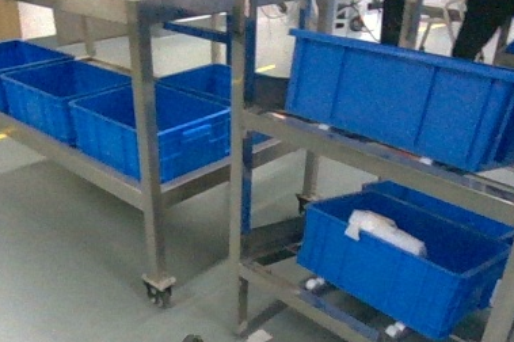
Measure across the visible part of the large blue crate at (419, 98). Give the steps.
Actual span ≈ 17.0 cm
Edges: (410, 151), (428, 55)
Apparent span = √((428 - 410)² + (151 - 55)²) = 98 px
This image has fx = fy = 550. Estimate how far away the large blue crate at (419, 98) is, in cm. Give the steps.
Distance = focal length · actual span / apparent span = 550 · 17.0 / 98 = 95.4 cm
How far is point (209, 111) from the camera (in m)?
1.729
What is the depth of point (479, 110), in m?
0.905
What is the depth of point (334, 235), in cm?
130.8
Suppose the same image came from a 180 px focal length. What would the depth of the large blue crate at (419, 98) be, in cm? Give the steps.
Distance = focal length · actual span / apparent span = 180 · 17.0 / 98 = 31.2 cm
